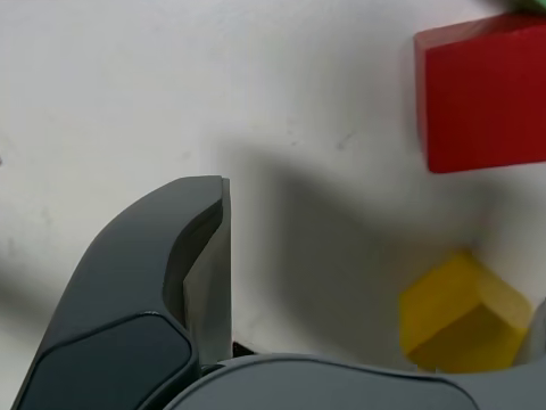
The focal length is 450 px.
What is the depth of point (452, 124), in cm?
14.1
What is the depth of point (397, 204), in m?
0.196
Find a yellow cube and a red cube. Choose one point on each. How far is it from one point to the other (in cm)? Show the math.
Yellow cube: pixel (465, 321), depth ≈ 16.8 cm
Red cube: pixel (498, 76), depth ≈ 13.1 cm
Offset across the image ≈ 8.1 cm
Depth offset = 16.8 - 13.1 = 3.7 cm
Total distance = √(offset across the image² + depth offset²) = √(8.1² + 3.7²) = 8.9 cm
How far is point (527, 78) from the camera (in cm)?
12.9
